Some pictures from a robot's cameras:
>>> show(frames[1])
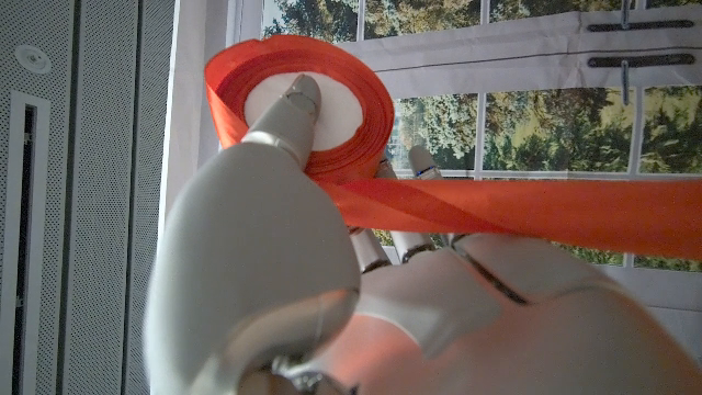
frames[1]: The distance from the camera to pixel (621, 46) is 343 mm.
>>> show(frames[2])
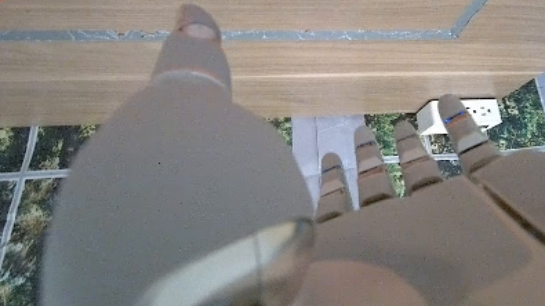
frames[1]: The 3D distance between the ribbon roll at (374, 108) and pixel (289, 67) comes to 49 mm.
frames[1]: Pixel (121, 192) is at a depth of 1001 mm.
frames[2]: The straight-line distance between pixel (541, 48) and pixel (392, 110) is 262 mm.
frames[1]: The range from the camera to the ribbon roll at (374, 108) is 125 mm.
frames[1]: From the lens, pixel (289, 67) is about 127 mm away.
